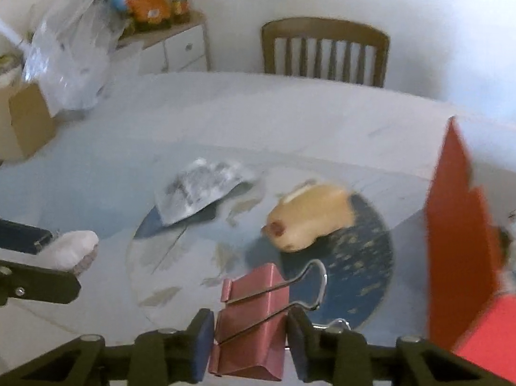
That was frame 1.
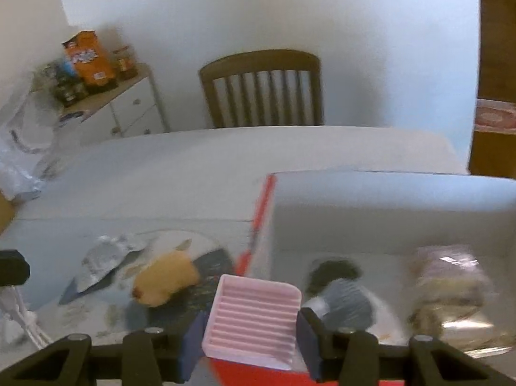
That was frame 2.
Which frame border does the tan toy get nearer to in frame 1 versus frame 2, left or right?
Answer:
Right.
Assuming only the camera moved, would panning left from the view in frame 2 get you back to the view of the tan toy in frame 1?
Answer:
Yes.
